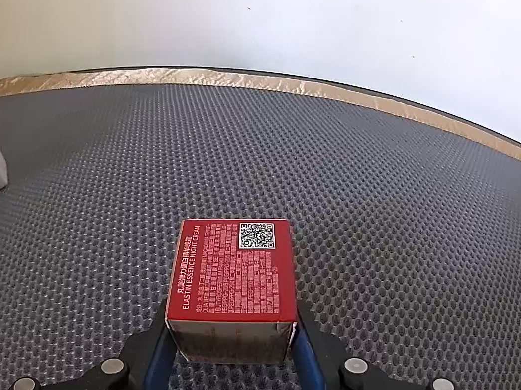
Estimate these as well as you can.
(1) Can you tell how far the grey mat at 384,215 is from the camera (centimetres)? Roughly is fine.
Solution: 19 centimetres.
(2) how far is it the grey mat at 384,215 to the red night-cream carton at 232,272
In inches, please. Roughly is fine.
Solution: 6 inches.
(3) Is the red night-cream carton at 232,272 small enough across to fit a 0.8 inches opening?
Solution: No.
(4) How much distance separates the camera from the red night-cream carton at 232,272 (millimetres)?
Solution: 103 millimetres.
